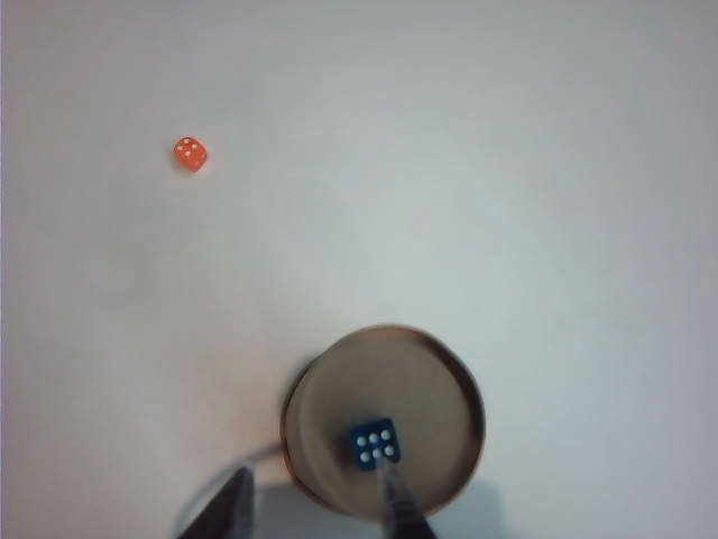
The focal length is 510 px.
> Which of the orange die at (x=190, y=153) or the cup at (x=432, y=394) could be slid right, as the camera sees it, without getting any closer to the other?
The cup.
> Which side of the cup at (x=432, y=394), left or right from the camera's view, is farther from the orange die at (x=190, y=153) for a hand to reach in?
Right.
